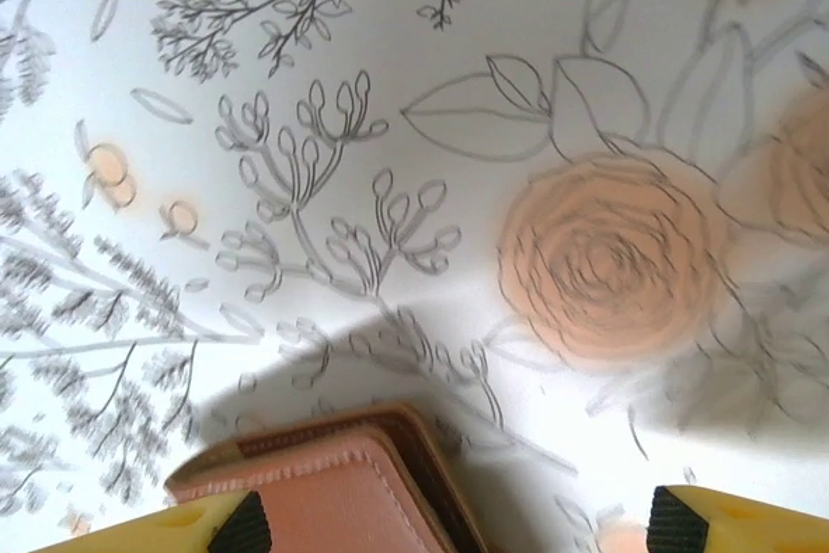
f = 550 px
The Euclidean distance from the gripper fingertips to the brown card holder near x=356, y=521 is 3.1 centimeters.
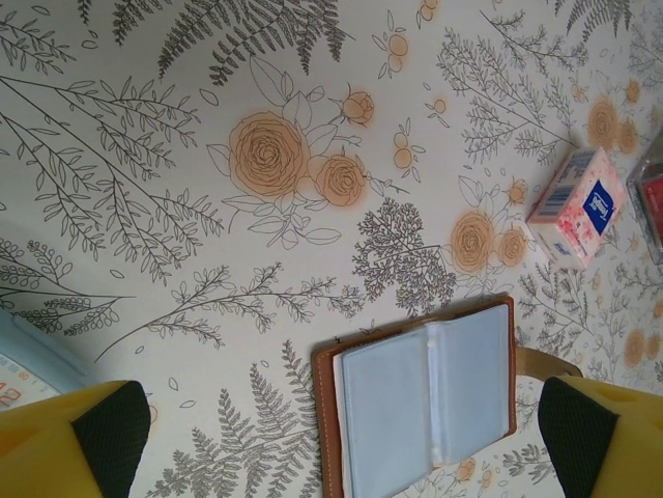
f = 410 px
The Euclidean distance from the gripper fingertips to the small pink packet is 25.2 centimeters.
